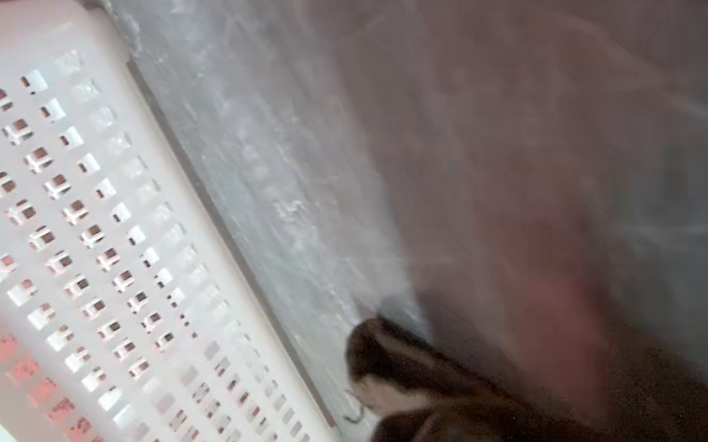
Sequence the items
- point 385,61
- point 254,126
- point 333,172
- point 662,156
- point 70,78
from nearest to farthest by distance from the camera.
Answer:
point 662,156 < point 385,61 < point 333,172 < point 254,126 < point 70,78

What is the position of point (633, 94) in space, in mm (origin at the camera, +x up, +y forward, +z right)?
(14, 66, 34)

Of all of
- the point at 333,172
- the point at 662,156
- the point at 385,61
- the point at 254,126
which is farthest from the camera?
the point at 254,126

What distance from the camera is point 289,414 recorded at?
0.991 feet

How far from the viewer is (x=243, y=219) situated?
236 millimetres

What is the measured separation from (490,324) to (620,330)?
3.7 cm

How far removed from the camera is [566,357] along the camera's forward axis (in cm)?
11.0

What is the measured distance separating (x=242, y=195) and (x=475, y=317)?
0.387 ft

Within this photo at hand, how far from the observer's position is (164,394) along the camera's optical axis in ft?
0.795

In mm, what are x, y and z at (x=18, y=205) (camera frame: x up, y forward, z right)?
(5, 196, -112)

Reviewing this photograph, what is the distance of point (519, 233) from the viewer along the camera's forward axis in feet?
0.324

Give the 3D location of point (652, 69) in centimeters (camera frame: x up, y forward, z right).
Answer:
(1.6, 6.3, 3.4)

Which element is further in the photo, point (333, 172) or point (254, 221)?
point (254, 221)

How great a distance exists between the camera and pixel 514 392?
0.447ft

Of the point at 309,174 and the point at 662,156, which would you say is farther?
the point at 309,174

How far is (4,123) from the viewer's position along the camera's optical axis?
19.1 centimetres

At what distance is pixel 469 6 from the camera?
0.257ft

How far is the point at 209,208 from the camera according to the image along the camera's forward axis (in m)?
0.258

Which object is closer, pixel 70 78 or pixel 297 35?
pixel 297 35

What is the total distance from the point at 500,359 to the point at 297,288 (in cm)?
11.7

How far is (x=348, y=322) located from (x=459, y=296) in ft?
0.274

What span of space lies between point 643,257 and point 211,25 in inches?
4.68

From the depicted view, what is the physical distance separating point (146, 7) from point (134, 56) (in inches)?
1.71
